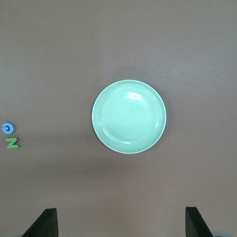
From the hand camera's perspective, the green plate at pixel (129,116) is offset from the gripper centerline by 5.4 cm up.
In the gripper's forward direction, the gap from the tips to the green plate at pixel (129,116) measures 44.4 cm.
